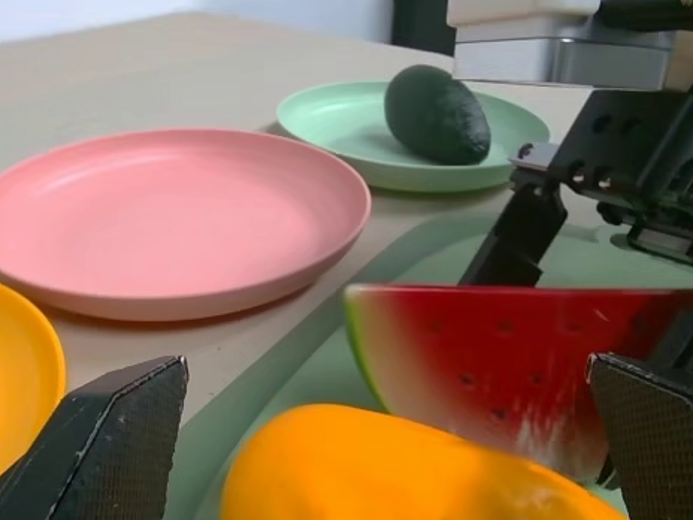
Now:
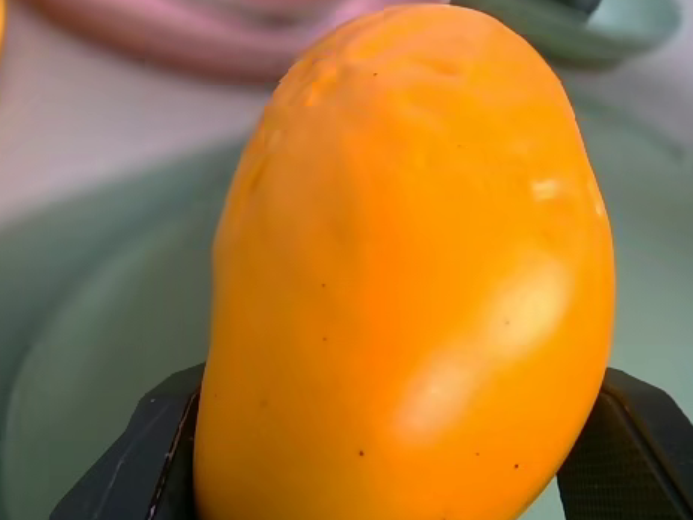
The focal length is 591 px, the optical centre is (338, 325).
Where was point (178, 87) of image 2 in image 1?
[183, 330]
